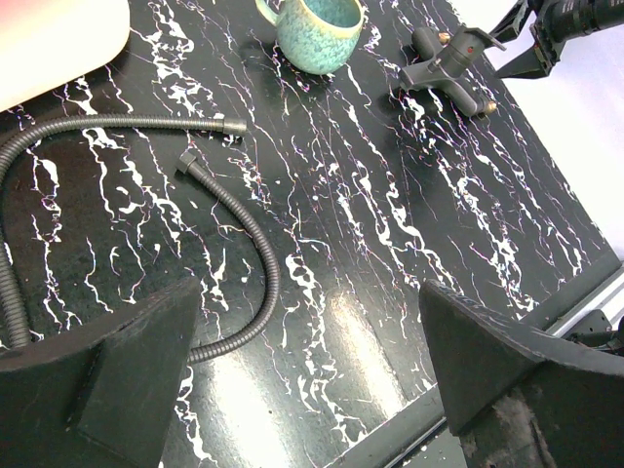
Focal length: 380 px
approach-axis distance from the fingertips to the hose @ (16, 319):
6 centimetres
lateral gap from the gripper to the hose @ (16, 319):
24 centimetres to the left
